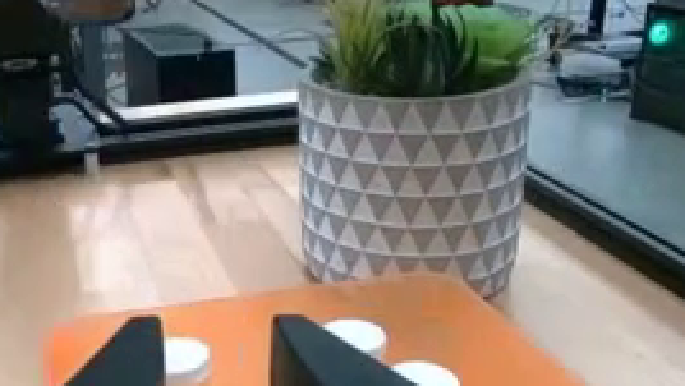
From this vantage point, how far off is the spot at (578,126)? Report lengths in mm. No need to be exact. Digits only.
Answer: 3764
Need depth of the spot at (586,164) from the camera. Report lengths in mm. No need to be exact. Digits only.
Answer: 3320
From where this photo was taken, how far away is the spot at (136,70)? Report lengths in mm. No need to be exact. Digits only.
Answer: 2303
